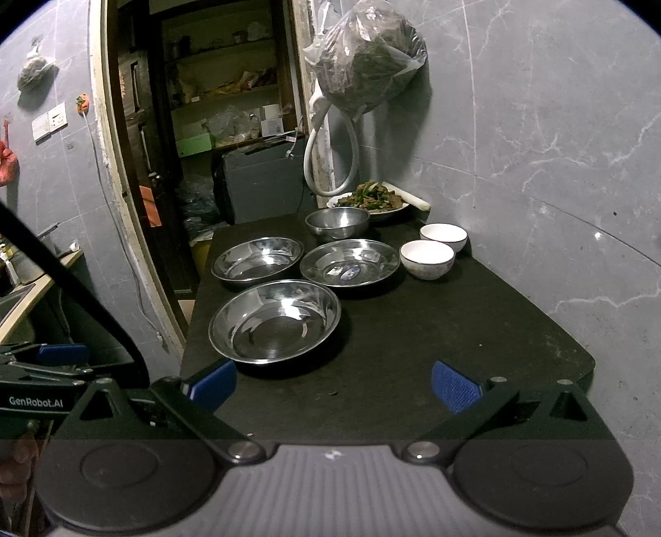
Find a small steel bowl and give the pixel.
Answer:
[337, 222]

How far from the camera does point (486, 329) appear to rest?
1.141ft

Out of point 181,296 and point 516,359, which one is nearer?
point 516,359

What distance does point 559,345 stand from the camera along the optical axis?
0.978 ft

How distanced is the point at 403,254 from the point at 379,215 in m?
0.21

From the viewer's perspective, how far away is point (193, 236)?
1.79m

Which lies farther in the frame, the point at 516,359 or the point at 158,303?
the point at 158,303

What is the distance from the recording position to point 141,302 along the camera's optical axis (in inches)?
41.03

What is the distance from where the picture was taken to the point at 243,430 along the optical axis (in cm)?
26.1

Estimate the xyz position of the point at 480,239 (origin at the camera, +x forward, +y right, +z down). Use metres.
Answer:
(0.485, 0.255, -0.079)

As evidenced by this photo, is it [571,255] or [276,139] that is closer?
[571,255]

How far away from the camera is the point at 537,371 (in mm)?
275

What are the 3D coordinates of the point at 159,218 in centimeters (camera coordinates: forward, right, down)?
(159.8, -105.4, -40.4)

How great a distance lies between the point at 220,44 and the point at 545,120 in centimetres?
228.1

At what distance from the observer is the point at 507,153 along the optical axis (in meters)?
0.36

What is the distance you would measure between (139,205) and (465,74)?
3.704 feet

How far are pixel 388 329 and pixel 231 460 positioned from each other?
1.098 feet

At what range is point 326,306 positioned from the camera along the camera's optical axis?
391 millimetres
